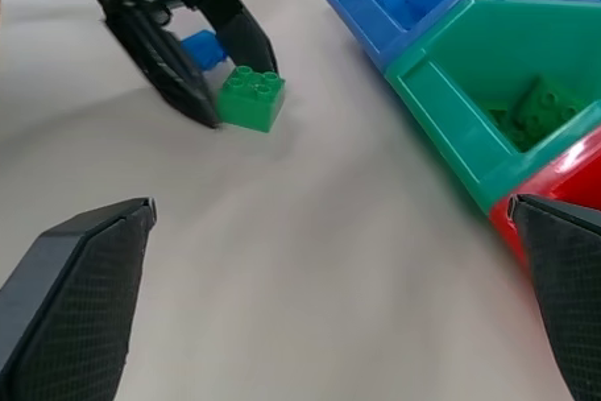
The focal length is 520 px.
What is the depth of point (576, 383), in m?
0.081
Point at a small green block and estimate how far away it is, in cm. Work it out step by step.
Location: (252, 96)
Opposite edges: (244, 126), (257, 73)
Apparent size = sqrt((257 - 244)^2 + (126 - 73)^2) = 55 px
Actual size ≈ 3.2 cm
Distance from the camera = focal length * actual size / apparent size = 520 * 3.2 / 55 = 30.3 cm
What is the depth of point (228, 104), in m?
0.284
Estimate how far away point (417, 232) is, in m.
0.246
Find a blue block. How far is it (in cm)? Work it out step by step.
Location: (204, 48)
Opposite edges: (194, 35), (215, 65)
Apparent size = sqrt((215 - 194)^2 + (65 - 35)^2) = 37 px
Actual size ≈ 2.3 cm
Distance from the camera = focal length * actual size / apparent size = 520 * 2.3 / 37 = 32.3 cm
